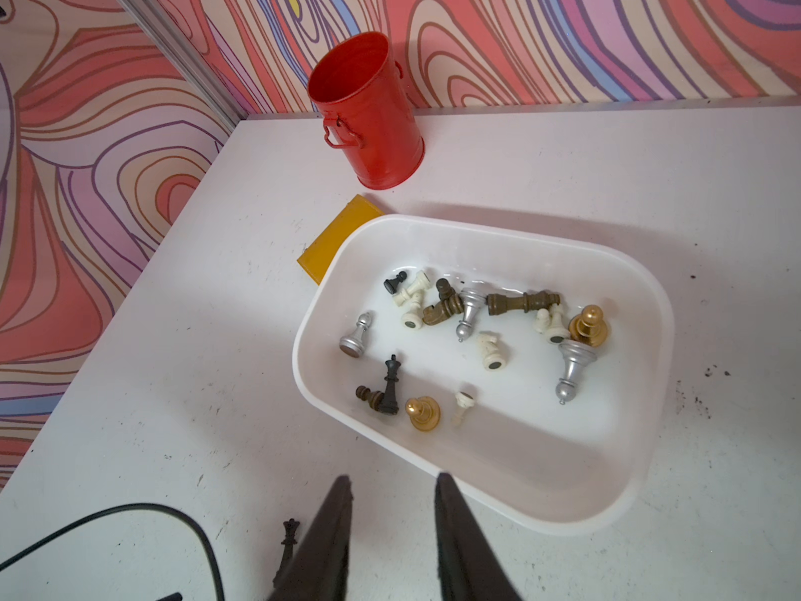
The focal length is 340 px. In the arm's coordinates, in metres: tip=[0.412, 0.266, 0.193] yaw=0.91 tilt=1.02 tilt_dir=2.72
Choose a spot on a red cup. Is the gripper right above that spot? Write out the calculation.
Red cup: at (356, 94)
Spot straight below the gripper: (484, 499)
Error right in the picture ≈ -0.068 m
Error up in the picture ≈ 0.314 m
Picture right, in the arm's axes = (cos(yaw), sin(yaw)) = (cos(0.91), sin(0.91)) = (0.614, 0.790)
Picture up, in the arm's axes = (-sin(yaw), cos(yaw)) = (-0.790, 0.614)
Move = error right × picture right + error up × picture up = -0.068 × (0.614, 0.790) + 0.314 × (-0.790, 0.614) = (-0.290, 0.139) m
Target = tip + move = (0.412, 0.266) + (-0.290, 0.139) = (0.122, 0.405) m
Distance to move = √((-0.290)² + 0.139²) = 0.322 m
Lined up (within 0.02 m)? 0.322 ≥ 0.02, so no
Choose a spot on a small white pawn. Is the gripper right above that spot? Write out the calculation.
Small white pawn: at (423, 282)
Spot straight below the gripper: (484, 499)
Error right in the picture ≈ -0.037 m
Error up in the picture ≈ 0.173 m
Picture right, in the arm's axes = (cos(yaw), sin(yaw)) = (cos(0.91), sin(0.91)) = (0.614, 0.790)
Picture up, in the arm's axes = (-sin(yaw), cos(yaw)) = (-0.790, 0.614)
Move = error right × picture right + error up × picture up = -0.037 × (0.614, 0.790) + 0.173 × (-0.790, 0.614) = (-0.159, 0.077) m
Target = tip + move = (0.412, 0.266) + (-0.159, 0.077) = (0.253, 0.343) m
Distance to move = √((-0.159)² + 0.077²) = 0.177 m
Lined up (within 0.02 m)? 0.177 ≥ 0.02, so no
